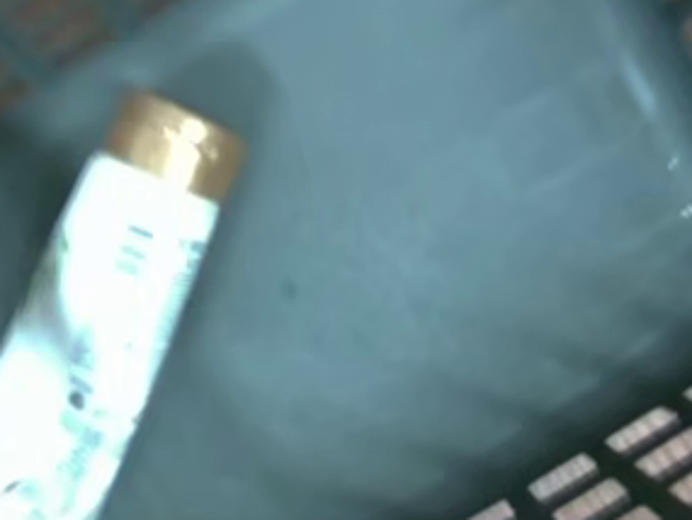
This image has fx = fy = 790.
> What's the camera depth reading for pixel 353,290?
0.322 m
> Compute the depth of pixel 229,108 in camera coordinates.
0.313 m
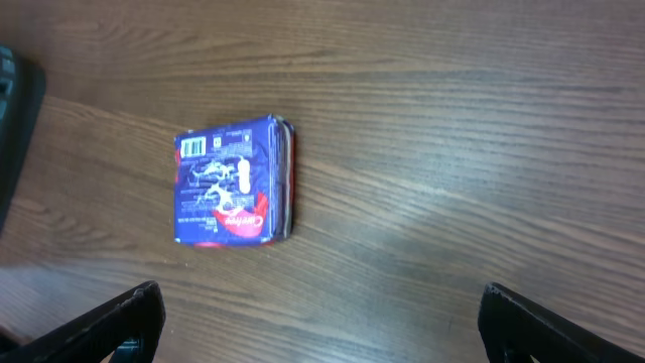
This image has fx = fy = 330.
> What's the camera depth reading for pixel 336,26?
0.362 m
> Compute the depth of pixel 553,221 in camera coordinates.
0.283 m
